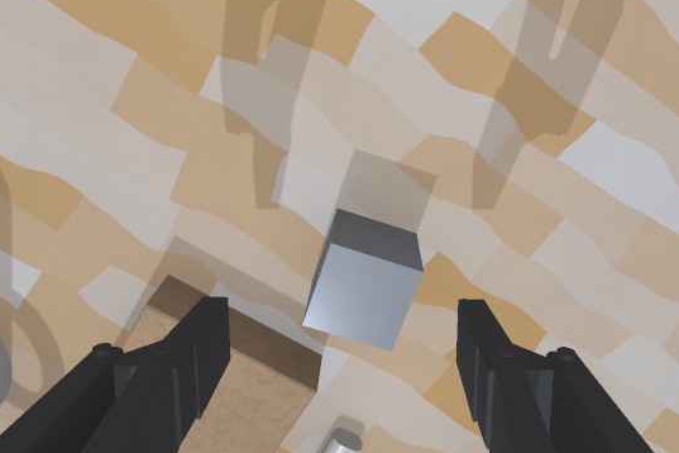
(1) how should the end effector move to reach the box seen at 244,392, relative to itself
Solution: Left: 4.1 centimetres, down: 4.0 centimetres and forward: 2.8 centimetres
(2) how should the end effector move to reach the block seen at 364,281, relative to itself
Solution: Right: 0.7 centimetres, up: 1.2 centimetres and forward: 1.3 centimetres
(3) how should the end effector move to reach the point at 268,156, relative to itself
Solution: Left: 3.1 centimetres, up: 5.1 centimetres and forward: 4.2 centimetres
